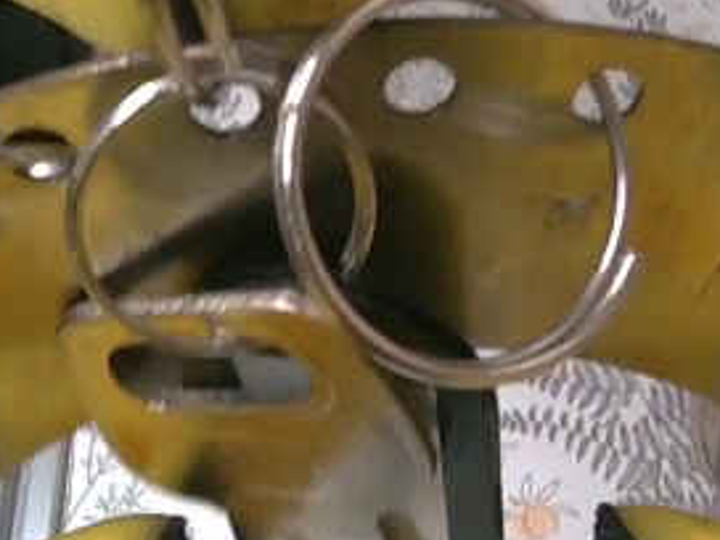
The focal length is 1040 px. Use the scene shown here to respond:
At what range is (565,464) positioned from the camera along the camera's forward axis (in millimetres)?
331

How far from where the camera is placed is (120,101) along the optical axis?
0.086 metres

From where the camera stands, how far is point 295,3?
5.9cm

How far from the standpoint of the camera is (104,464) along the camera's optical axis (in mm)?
343

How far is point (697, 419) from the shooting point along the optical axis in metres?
0.339

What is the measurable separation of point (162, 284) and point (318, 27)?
0.130ft

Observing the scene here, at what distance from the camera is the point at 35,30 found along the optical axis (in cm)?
41.3

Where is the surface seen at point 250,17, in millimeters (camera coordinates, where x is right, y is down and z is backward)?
(-6, -14, -58)

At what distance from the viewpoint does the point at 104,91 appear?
8.5cm

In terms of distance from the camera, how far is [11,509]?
336mm

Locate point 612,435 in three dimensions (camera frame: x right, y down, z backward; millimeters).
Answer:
(81, 53, -337)

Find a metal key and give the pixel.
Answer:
[221,374]
